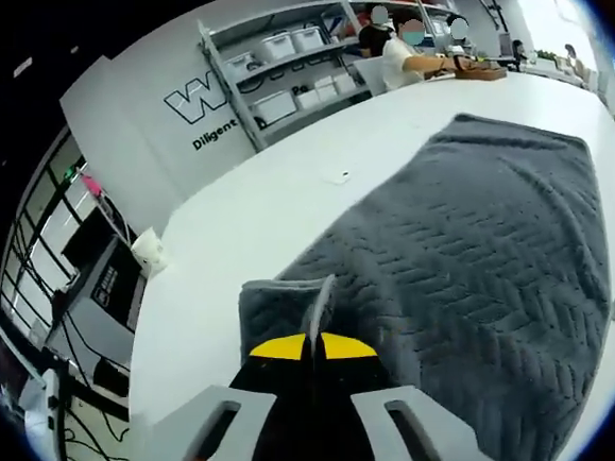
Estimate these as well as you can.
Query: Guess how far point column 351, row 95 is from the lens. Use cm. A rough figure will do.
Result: About 213 cm.
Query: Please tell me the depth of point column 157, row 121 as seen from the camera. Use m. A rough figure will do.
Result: I'd estimate 1.80 m.
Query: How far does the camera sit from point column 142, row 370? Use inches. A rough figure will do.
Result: Its depth is about 8 in.
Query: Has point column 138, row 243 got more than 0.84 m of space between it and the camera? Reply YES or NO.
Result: NO
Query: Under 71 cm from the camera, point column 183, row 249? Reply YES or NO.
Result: YES
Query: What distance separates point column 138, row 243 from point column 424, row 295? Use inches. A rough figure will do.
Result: Approximately 20 in.
